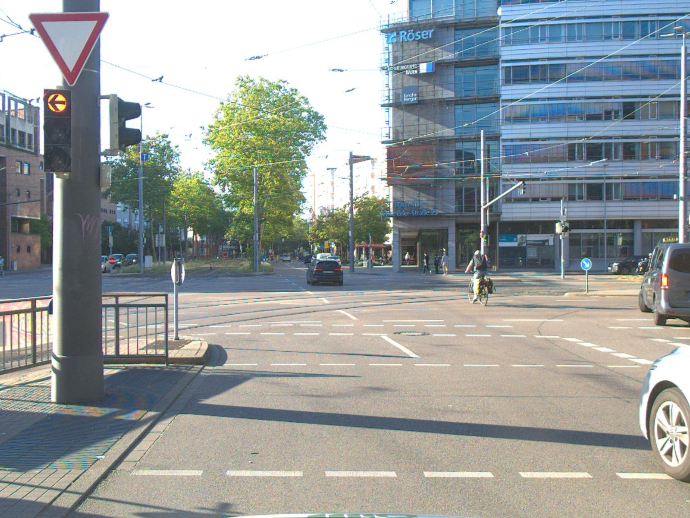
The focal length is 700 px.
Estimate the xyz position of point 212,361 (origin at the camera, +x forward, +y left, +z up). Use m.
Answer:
(10.40, 1.98, -1.46)

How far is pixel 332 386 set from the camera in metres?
8.32

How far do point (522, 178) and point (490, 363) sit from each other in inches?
2081

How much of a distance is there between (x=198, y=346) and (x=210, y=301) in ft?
46.7

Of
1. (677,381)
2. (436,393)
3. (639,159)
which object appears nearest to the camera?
(677,381)

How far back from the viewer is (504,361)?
1051 cm

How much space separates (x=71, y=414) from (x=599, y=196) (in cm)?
5885

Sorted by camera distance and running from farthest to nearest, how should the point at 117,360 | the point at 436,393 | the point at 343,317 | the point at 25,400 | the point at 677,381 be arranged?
1. the point at 343,317
2. the point at 117,360
3. the point at 436,393
4. the point at 25,400
5. the point at 677,381

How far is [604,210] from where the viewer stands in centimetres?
5979

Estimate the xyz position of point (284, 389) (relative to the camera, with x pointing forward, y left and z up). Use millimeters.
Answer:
(8202, 717, -1462)

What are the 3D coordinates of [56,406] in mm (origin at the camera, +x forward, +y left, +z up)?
(7111, 2972, -1454)

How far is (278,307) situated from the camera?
70.1ft

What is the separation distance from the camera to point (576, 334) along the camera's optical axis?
1429 cm

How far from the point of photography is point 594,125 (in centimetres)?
5990

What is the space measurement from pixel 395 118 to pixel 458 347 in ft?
180

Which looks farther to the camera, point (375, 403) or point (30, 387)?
point (30, 387)

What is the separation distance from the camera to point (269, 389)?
818 centimetres

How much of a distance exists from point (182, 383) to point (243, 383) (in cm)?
77

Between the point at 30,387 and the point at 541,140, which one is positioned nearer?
the point at 30,387

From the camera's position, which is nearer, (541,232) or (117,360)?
(117,360)

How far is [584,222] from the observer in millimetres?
61340

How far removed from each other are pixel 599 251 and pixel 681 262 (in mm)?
47843

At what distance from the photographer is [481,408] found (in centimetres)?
726
